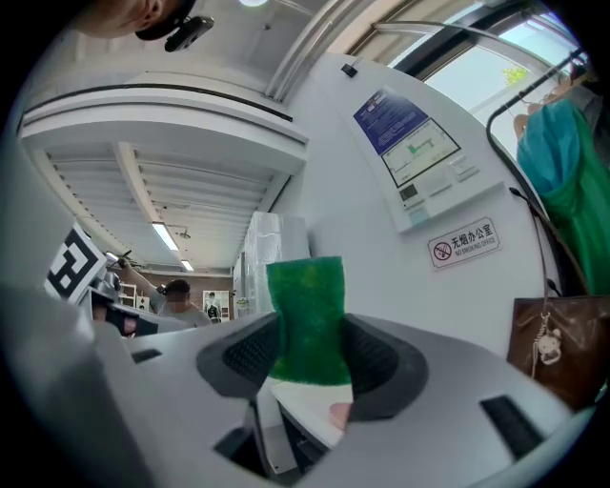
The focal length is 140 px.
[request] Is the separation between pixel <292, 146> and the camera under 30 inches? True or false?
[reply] False.
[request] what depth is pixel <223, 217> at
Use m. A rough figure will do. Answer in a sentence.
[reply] In this image, the depth of pixel <223, 217> is roughly 2.44 meters.
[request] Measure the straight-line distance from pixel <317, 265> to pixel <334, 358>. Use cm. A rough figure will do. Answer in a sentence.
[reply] The distance of pixel <317, 265> from pixel <334, 358> is about 7 centimeters.
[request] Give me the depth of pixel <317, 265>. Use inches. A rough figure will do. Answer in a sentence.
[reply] Measured from the camera, pixel <317, 265> is 4 inches away.
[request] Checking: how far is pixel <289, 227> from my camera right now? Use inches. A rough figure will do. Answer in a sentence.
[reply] The range from the camera to pixel <289, 227> is 38 inches.
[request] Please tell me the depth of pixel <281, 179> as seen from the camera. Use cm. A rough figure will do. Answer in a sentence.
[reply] In this image, the depth of pixel <281, 179> is roughly 167 centimeters.
